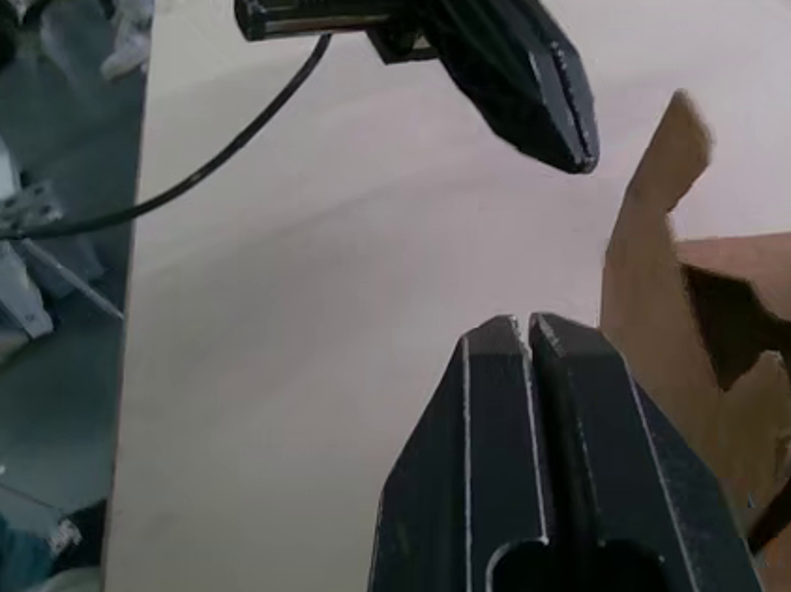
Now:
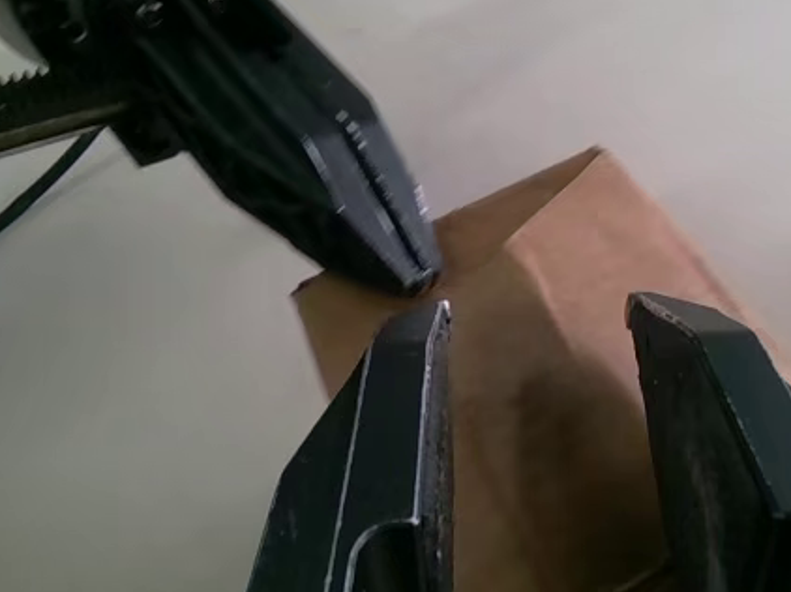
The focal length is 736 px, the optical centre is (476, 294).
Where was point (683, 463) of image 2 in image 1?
on the gripper
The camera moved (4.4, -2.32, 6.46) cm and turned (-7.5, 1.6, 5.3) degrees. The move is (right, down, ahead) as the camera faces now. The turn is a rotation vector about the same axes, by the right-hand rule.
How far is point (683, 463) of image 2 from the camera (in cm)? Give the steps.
Match in image 1: it moves with the camera, so can't triangulate
Depth by eye ≈ 7.8 cm
